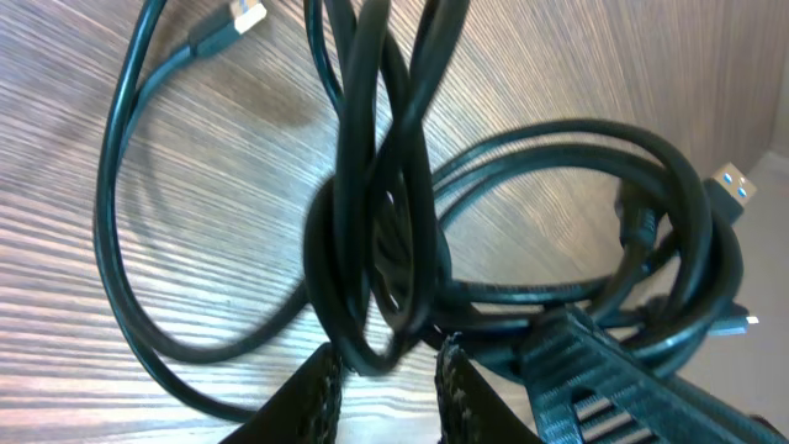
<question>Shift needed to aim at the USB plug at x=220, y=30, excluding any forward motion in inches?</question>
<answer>left: 2.7, up: 2.8</answer>
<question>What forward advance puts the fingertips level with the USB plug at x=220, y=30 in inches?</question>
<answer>4.2</answer>
